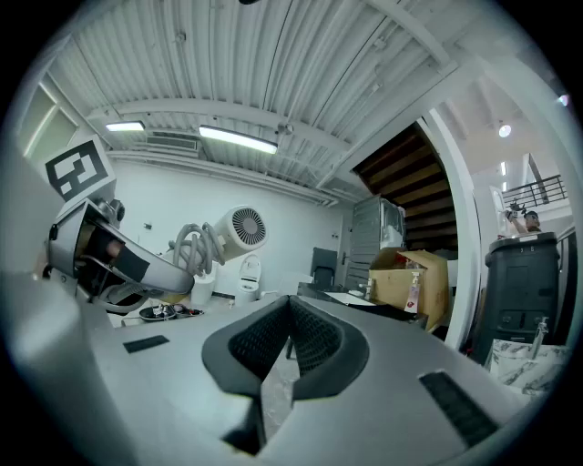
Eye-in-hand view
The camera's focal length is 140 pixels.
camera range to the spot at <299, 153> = 219.9 cm
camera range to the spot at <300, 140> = 193.0 cm
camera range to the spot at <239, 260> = 254.5 cm
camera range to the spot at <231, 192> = 268.7 cm
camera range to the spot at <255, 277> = 251.8 cm
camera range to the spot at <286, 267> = 275.8 cm
